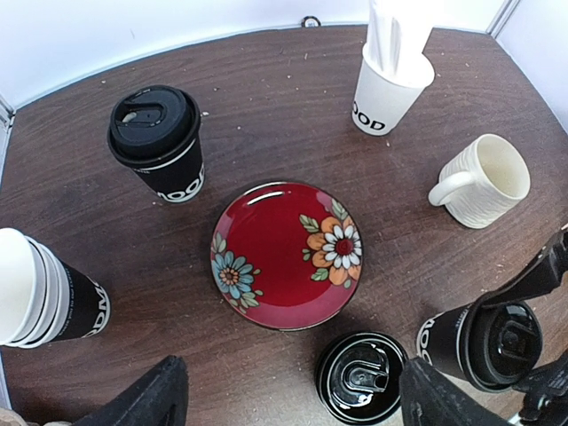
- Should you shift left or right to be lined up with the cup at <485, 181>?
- right
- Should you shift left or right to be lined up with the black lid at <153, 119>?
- left
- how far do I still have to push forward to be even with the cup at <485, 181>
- around 21.1 cm
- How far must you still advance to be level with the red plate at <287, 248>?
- around 21.0 cm
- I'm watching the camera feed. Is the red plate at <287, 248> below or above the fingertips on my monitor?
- above
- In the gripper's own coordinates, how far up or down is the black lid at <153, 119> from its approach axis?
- up by 7.3 cm
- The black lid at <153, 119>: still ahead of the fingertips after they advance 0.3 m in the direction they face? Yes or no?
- no
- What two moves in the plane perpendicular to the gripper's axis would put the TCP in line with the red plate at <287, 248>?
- left by 0.8 cm / down by 6.8 cm
